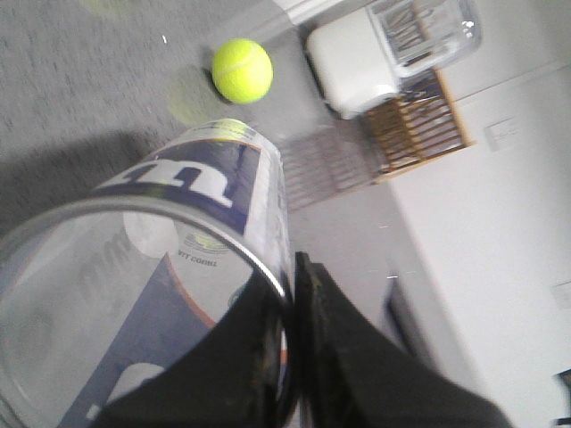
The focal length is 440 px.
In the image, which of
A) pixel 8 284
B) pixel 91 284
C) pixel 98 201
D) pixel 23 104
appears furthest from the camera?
pixel 23 104

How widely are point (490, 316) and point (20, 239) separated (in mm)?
1407

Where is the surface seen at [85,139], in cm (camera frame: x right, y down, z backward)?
(-12.3, -3.3, -26.8)

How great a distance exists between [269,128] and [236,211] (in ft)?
1.54

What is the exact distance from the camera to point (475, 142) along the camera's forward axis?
1290 millimetres

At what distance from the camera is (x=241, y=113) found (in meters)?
0.50

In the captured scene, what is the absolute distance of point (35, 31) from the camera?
0.852 feet

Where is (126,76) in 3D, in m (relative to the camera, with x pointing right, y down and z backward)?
(-0.119, -0.088, -0.327)

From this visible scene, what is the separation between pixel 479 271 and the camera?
1.30 metres

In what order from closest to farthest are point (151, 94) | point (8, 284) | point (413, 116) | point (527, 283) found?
point (8, 284)
point (151, 94)
point (413, 116)
point (527, 283)

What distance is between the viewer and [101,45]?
31.2cm

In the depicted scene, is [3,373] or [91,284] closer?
[3,373]

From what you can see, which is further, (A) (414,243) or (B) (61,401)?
(A) (414,243)

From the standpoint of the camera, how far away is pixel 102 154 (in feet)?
0.91

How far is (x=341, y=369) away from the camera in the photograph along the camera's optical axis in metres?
0.07

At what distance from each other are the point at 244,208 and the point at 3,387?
80mm

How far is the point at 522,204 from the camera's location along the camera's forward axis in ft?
4.12

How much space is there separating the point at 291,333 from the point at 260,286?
0.045ft

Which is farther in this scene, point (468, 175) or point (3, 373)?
point (468, 175)

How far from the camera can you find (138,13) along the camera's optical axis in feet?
1.22

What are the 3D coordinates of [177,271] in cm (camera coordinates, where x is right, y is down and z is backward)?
(-4.6, 3.2, -18.4)

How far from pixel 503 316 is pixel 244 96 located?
1158 mm

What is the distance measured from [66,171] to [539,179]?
1.30m
